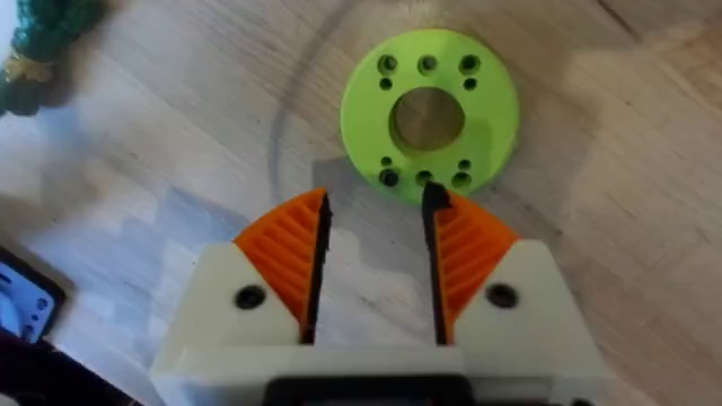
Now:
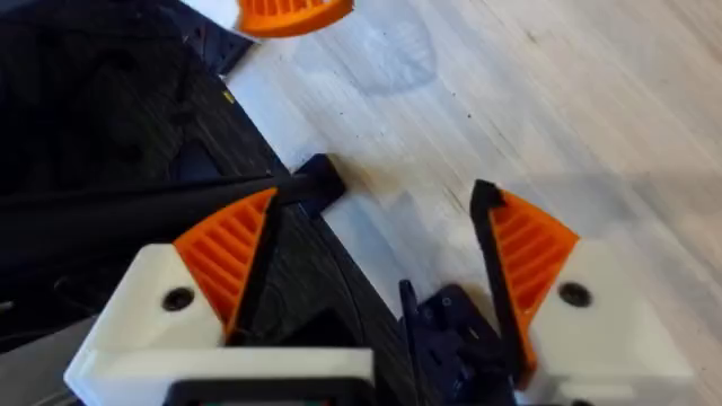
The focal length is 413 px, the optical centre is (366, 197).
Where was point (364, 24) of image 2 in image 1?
[173, 283]
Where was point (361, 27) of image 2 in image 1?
[171, 286]
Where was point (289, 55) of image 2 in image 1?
[98, 313]
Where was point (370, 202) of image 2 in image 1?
out of view
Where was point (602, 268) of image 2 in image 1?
on the gripper
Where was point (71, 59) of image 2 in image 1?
out of view
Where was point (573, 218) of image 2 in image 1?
out of view
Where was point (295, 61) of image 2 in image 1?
[107, 319]
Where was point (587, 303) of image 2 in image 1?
on the gripper
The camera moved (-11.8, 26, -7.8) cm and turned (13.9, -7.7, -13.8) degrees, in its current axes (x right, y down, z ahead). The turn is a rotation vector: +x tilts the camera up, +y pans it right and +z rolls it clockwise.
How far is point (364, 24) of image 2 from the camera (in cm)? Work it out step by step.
In image 1: (173, 283)
Lens distortion: small
With the camera's turn undone = (173, 283) rotated by (-13.9, 7.7, 13.8) degrees = (199, 342)
Parallax in y = 342 - 24 = 318 px
Pixels from centre = 342 - 197 = 145 px
Depth = (focal length × move down - pixels from centre × move ahead) / parallax = (413 × 26 - 145 × (-7.8)) / 318 = (10738 - (-1131)) / 318 = 11869 / 318 = 37.3 cm
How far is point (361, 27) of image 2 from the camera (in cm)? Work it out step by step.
In image 1: (171, 286)
Lens distortion: small
With the camera's turn undone = (171, 286) rotated by (-13.9, 7.7, 13.8) degrees = (197, 344)
Parallax in y = 344 - 27 = 317 px
Pixels from centre = 344 - 197 = 147 px
Depth = (focal length × move down - pixels from centre × move ahead) / parallax = (413 × 26 - 147 × (-7.8)) / 317 = (10738 - (-1146.6)) / 317 = 11884.6 / 317 = 37.5 cm
